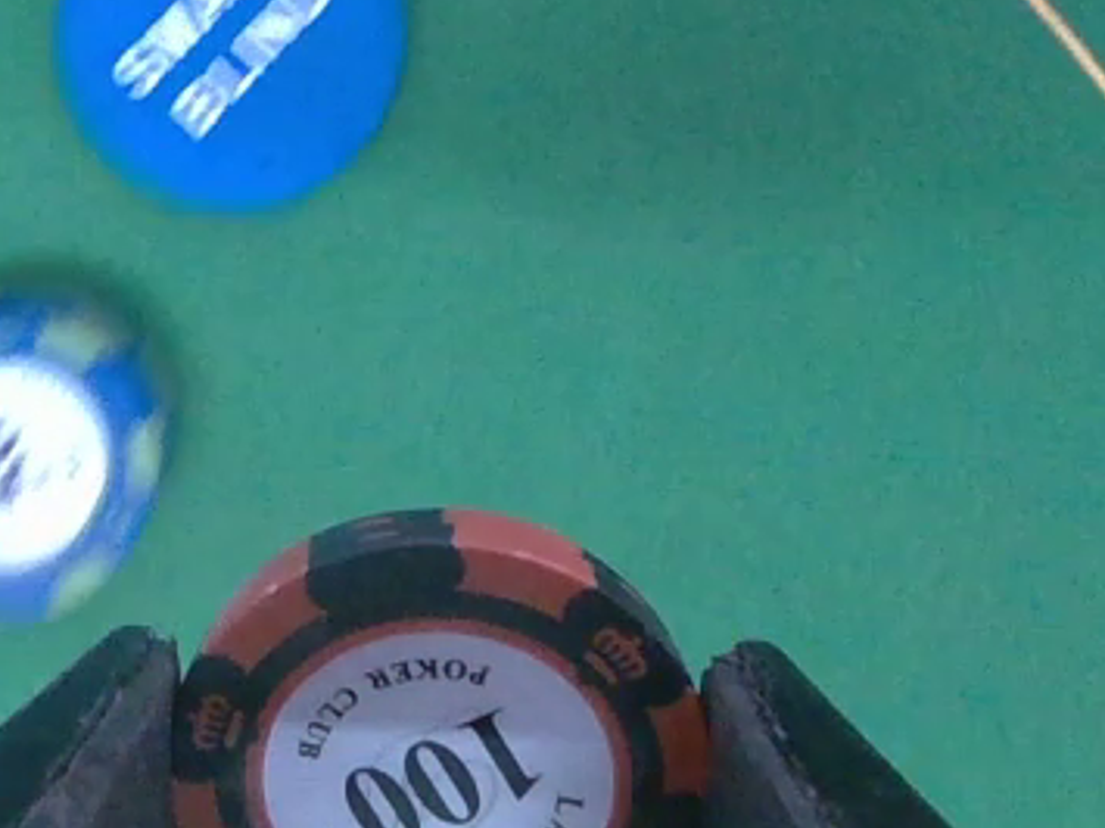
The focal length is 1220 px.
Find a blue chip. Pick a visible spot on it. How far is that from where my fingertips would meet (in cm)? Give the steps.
Where the fingertips would meet: pixel (448, 704), depth ≈ 9.5 cm
Blue chip: pixel (235, 1), depth ≈ 16.9 cm
Ahead = object depth - fingertip depth = 16.9 - 9.5 = 7.4 cm
Right of the fingertips ≈ -2.9 cm
Down from the fingertips ≈ -7.1 cm
Straight-line distance = √(ahead² + right² + down²) = √(7.4² + (-2.9)² + (-7.1)²) = 10.7 cm
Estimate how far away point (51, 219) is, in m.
0.17
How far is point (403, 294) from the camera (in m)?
0.17
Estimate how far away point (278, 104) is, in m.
0.17
